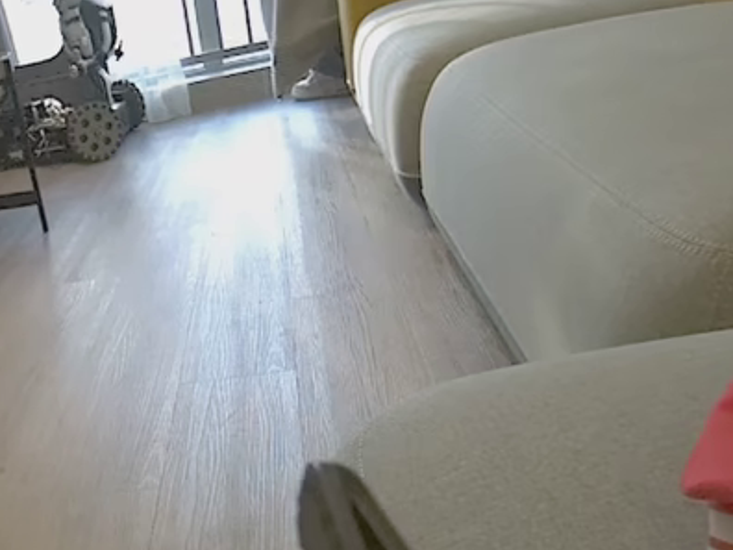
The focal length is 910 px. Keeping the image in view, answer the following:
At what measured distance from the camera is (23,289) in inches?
74.31

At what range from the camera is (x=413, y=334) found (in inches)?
56.04

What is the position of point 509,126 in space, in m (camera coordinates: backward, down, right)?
(-1.190, -0.173, 0.160)

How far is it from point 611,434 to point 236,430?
32.26 inches

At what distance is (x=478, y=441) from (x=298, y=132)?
253.0 centimetres

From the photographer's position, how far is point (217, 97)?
144.80 inches

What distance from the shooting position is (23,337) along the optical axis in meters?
1.604

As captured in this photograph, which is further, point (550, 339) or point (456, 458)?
point (550, 339)

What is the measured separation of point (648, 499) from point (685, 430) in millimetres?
52

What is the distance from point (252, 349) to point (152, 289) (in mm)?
422

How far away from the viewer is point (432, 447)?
0.479 m

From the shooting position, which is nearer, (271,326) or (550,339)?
(550,339)

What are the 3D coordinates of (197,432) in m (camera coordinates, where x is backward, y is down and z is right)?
(-1.208, 0.210, -0.220)

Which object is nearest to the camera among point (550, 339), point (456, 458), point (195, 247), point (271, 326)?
point (456, 458)

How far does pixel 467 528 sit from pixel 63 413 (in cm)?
102.0

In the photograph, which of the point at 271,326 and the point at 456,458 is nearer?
the point at 456,458

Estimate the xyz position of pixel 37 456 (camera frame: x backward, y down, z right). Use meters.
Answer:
(-1.183, 0.247, -0.439)

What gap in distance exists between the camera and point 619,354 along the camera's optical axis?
1.744ft

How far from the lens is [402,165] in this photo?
1.867 meters

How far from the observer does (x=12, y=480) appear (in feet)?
3.705

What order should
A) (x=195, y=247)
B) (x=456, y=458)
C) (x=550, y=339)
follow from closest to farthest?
(x=456, y=458)
(x=550, y=339)
(x=195, y=247)

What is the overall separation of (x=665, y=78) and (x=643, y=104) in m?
0.094

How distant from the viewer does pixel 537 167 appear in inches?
41.29
